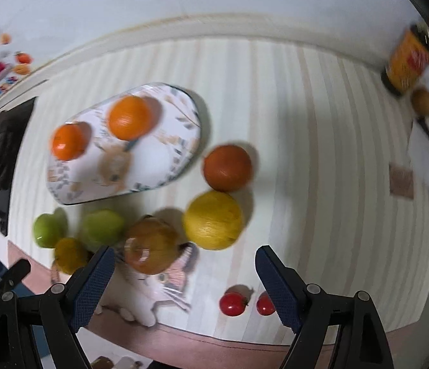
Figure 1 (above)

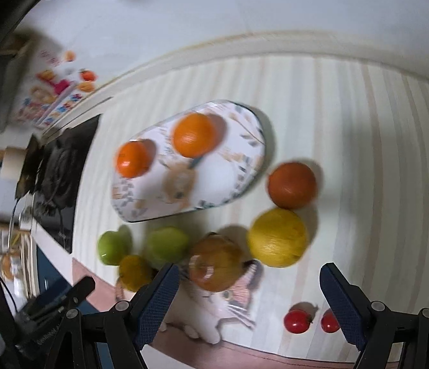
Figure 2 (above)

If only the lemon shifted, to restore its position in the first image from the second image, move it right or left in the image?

left

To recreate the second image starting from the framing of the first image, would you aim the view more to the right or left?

left

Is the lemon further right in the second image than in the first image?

yes

